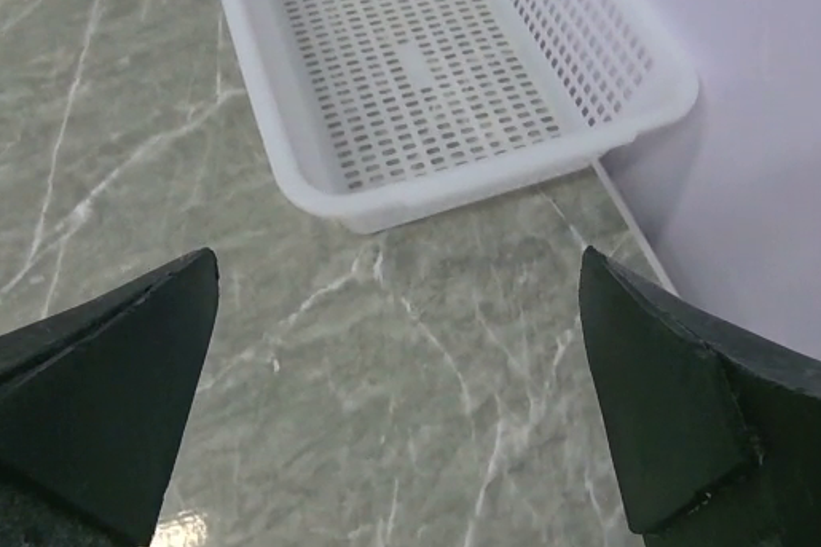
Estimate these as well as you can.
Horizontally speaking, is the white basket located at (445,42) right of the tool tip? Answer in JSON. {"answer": true}
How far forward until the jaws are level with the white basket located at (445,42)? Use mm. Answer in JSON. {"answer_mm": 360}
